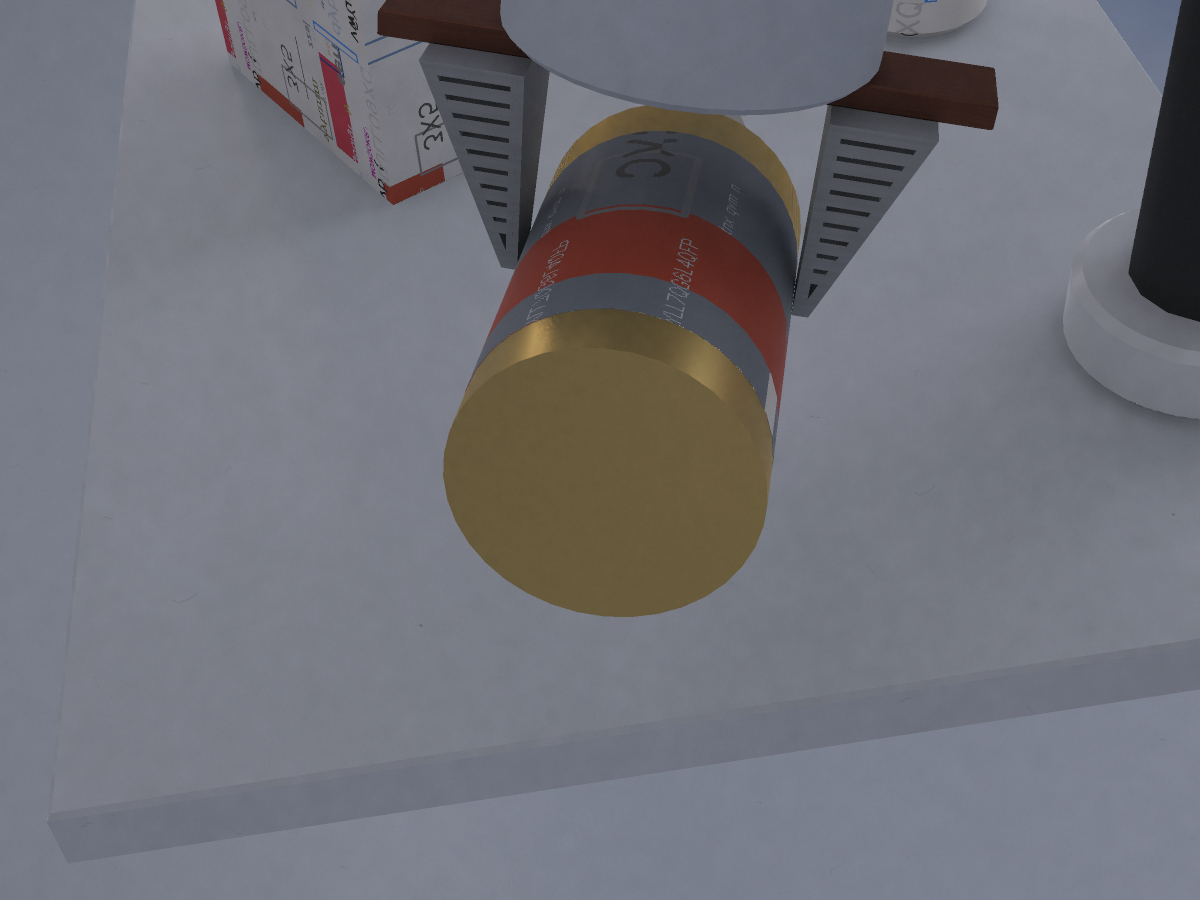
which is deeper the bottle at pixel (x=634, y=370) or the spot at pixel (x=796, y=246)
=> spot at pixel (x=796, y=246)
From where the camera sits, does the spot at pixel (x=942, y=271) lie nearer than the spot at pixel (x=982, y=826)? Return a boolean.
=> True
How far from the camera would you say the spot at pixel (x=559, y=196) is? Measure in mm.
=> 396
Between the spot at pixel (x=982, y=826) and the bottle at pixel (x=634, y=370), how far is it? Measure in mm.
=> 1305
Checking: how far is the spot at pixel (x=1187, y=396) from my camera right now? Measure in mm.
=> 676
